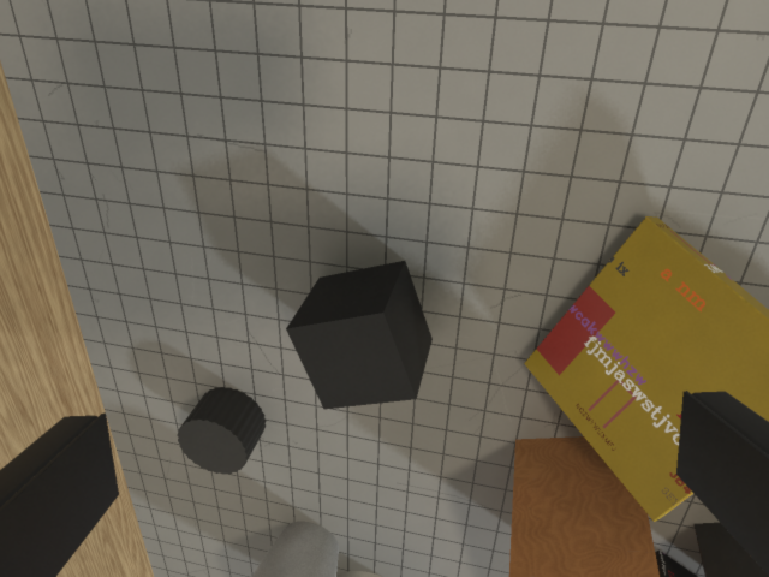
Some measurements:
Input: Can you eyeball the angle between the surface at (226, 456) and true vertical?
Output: 90 degrees
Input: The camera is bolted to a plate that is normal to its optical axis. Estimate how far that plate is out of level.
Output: 33 degrees
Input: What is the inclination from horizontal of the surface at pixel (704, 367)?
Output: 43 degrees
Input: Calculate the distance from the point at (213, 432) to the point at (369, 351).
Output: 12 cm
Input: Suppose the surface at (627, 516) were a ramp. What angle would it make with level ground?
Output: 90 degrees
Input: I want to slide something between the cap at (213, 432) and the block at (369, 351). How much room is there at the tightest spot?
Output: 7 cm
